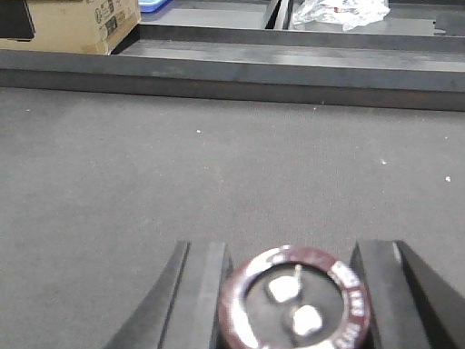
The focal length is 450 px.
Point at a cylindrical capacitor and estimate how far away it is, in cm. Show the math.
Pixel: (293, 307)
Edges: (219, 314), (369, 314)
Span in pixels = 369 - 219 = 150 px
Real span ~ 2.9 cm
Distance from the camera = focal length * real span / span in pixels = 450 * 2.9 / 150 = 8.7 cm
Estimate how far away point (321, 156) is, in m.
0.678
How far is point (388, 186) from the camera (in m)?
0.623
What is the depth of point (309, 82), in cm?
78.0
